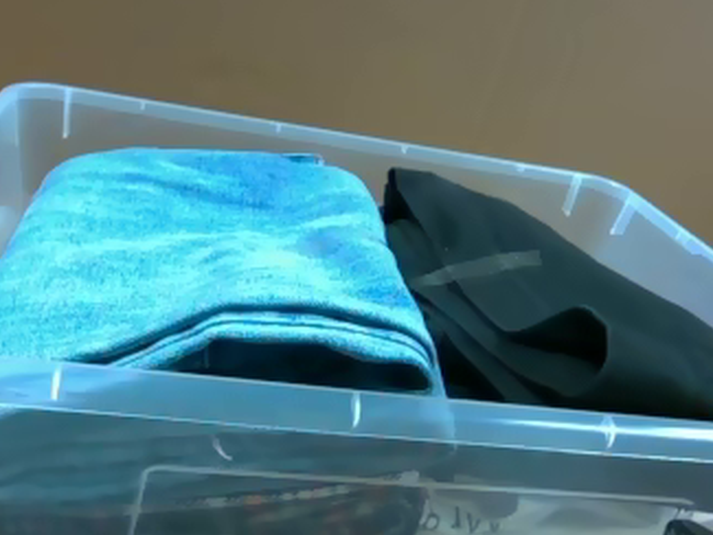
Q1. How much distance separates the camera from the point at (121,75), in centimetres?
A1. About 54.8 cm from the camera.

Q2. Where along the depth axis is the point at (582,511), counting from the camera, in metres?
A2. 0.239 m from the camera.

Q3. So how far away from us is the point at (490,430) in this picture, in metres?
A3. Looks like 0.203 m.

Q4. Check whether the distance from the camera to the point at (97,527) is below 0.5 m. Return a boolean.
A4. true

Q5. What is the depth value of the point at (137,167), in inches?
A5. The depth is 13.1 in.

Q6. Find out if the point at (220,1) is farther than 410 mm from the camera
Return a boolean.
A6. true

